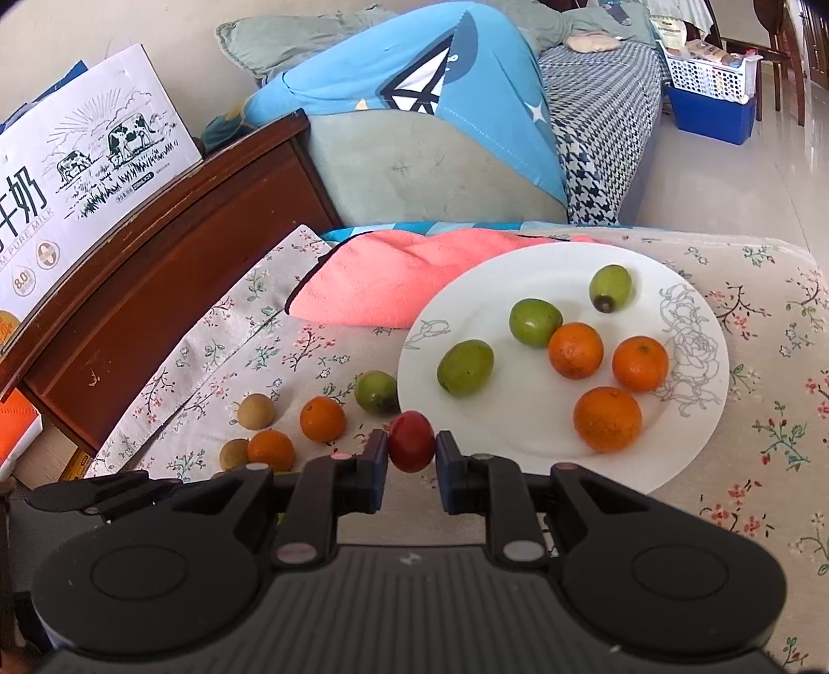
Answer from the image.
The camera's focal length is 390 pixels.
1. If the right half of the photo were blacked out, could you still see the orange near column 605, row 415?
no
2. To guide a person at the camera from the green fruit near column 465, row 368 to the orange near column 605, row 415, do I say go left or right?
right
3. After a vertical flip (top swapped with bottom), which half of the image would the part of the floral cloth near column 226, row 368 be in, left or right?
left
